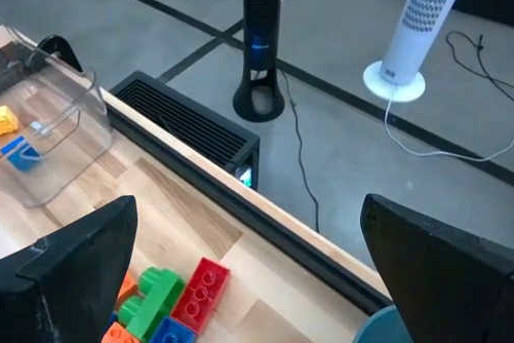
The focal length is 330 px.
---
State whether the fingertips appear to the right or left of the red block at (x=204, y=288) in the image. right
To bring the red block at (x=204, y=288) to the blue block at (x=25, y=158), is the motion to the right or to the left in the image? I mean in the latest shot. left
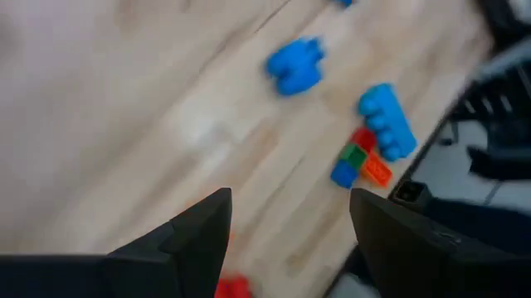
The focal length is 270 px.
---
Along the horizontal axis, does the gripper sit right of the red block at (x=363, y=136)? no
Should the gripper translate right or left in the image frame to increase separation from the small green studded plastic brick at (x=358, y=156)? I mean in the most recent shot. left
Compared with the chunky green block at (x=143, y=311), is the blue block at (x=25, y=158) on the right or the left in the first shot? left
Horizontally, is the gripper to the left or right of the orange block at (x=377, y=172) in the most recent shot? left
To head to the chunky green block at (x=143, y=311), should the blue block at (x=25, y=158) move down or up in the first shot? down
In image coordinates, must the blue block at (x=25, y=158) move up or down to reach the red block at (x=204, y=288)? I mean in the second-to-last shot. down
